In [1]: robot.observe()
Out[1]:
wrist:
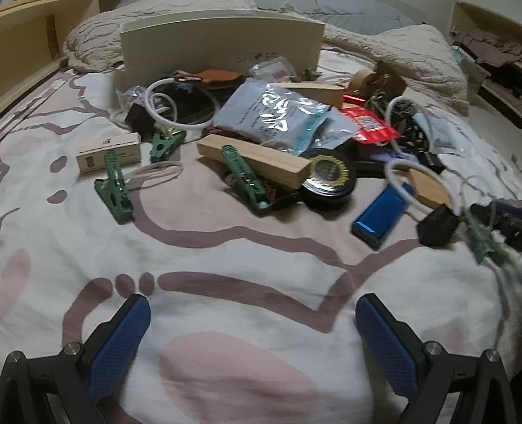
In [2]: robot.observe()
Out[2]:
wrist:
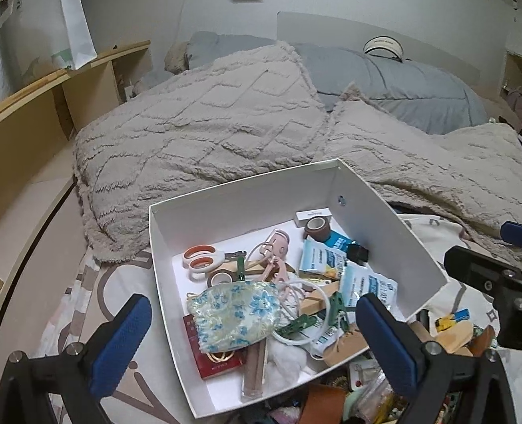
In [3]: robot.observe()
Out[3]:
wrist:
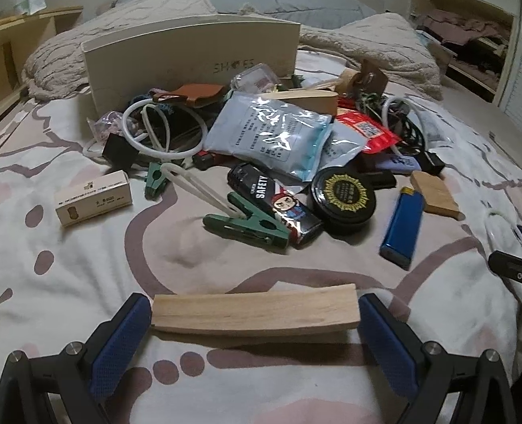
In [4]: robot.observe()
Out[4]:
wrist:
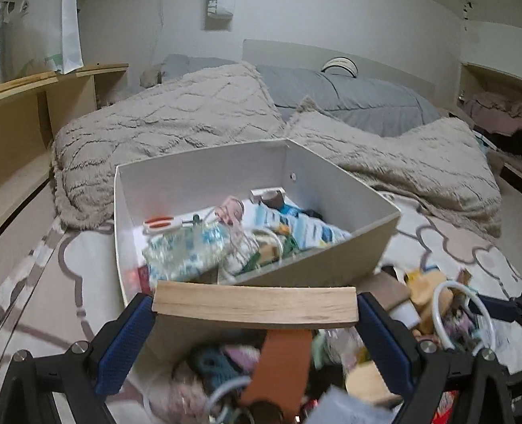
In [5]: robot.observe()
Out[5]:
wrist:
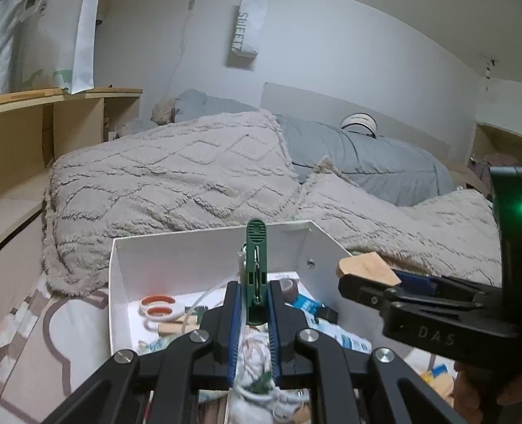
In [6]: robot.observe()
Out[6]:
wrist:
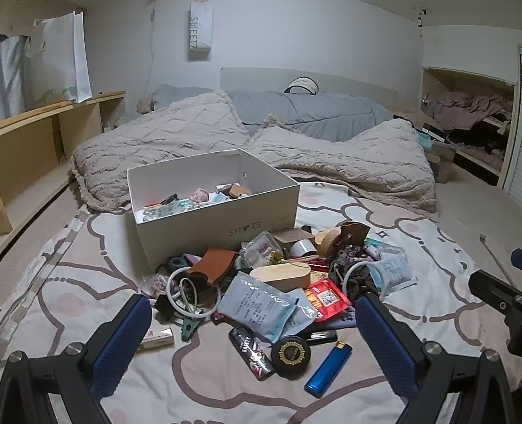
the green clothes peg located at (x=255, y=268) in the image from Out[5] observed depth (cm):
11.7
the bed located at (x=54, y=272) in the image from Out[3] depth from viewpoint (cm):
10.7
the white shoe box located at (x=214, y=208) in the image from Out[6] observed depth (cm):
38.6
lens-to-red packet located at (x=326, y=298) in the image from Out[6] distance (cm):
32.4
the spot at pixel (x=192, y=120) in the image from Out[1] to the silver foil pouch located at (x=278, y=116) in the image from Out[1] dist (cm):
9.6
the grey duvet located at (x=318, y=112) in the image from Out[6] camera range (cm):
103.9
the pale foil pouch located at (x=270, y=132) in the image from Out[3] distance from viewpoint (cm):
19.2
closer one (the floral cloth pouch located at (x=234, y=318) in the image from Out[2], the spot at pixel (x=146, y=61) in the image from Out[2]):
floral cloth pouch located at (x=234, y=318) in the image from Out[2]
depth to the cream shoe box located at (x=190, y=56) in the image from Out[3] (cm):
23.9
